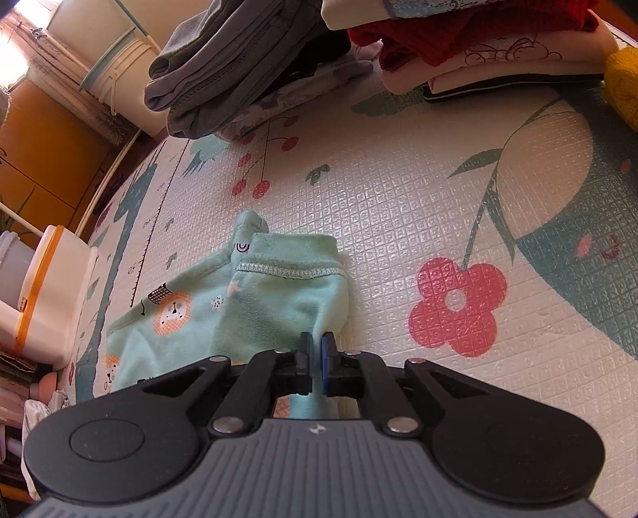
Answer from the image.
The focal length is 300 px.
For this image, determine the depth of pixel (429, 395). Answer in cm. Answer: The distance between the lens and pixel (429, 395) is 6.7 centimetres.
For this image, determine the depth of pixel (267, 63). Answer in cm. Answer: The distance between the lens and pixel (267, 63) is 26.0 centimetres.
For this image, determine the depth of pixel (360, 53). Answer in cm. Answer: The distance between the lens and pixel (360, 53) is 28.7 centimetres.
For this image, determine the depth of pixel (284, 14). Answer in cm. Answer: The distance between the lens and pixel (284, 14) is 21.6 centimetres.
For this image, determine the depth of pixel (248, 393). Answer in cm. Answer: The distance between the lens and pixel (248, 393) is 7.1 centimetres.
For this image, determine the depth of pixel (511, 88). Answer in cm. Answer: The distance between the lens and pixel (511, 88) is 17.8 centimetres.
